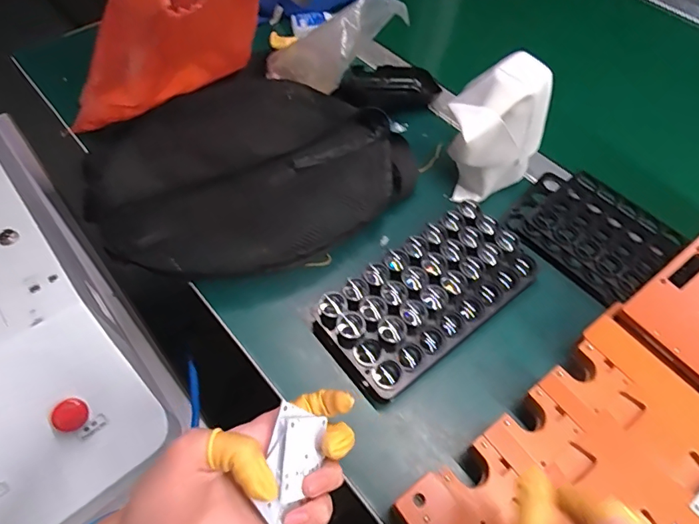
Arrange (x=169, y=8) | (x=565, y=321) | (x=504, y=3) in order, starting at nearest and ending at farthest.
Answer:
(x=169, y=8) < (x=565, y=321) < (x=504, y=3)

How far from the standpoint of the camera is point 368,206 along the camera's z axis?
461 mm

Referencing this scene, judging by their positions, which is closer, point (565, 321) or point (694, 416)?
point (694, 416)

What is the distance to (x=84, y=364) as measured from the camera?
435 mm

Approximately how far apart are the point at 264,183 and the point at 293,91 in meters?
0.114

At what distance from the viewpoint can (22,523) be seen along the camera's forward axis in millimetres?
423

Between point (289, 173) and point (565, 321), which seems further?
point (289, 173)

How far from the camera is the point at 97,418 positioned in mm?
445

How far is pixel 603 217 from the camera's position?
472 millimetres

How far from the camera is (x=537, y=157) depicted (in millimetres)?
514

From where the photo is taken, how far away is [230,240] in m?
0.437

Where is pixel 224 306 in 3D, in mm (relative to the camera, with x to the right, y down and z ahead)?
(-112, 40, 414)

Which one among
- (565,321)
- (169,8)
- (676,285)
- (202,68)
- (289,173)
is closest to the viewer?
(169,8)

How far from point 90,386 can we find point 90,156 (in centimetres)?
24.3

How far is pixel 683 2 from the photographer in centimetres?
71.3

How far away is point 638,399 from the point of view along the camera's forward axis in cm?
34.9

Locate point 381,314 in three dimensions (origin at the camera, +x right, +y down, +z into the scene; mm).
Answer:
(26, 43, 381)

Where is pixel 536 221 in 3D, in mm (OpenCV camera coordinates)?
(187, -41, 464)

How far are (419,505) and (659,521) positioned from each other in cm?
15.7

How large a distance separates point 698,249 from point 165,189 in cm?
45.6

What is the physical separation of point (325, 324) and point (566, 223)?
0.861 feet

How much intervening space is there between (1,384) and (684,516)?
53.9 cm
